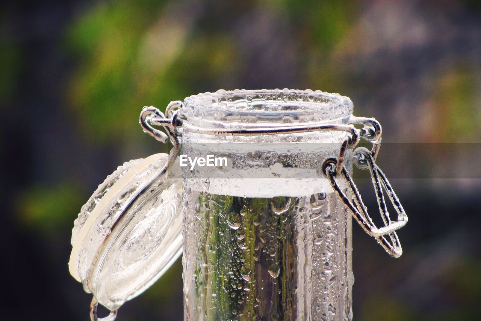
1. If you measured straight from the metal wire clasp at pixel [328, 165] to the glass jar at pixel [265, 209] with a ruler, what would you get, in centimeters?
2.2 centimeters
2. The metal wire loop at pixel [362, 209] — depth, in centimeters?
22.5 centimeters
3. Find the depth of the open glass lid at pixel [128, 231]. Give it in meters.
0.229 meters
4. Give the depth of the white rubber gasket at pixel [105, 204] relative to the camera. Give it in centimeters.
22.8 centimeters
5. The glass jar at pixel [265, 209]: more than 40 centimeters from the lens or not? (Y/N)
N
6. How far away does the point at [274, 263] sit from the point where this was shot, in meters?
0.223 meters
